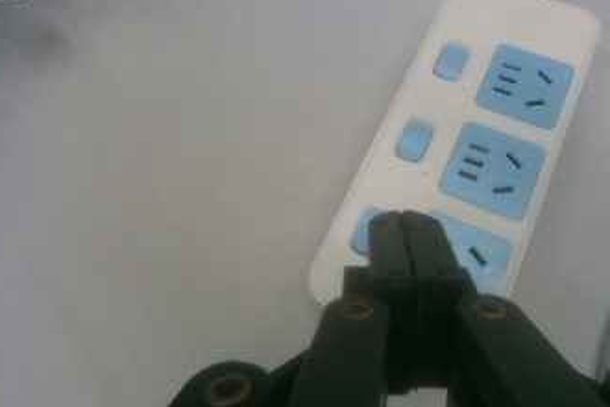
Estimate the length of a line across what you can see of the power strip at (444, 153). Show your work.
Physical size ≈ 6.9 cm
Endpoints: (380, 131), (546, 189)
Size in the image = sqrt((546 - 380)^2 + (189 - 131)^2) = 176 px
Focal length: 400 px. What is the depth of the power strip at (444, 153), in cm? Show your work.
Distance = focal length * physical size / size in the image = 400 * 6.9 / 176 = 15.7 cm
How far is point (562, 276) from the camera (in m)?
0.171
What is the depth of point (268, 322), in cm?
17.2
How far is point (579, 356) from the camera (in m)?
0.161
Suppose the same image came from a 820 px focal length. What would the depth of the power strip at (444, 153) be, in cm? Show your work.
Distance = focal length * physical size / size in the image = 820 * 6.9 / 176 = 32.1 cm
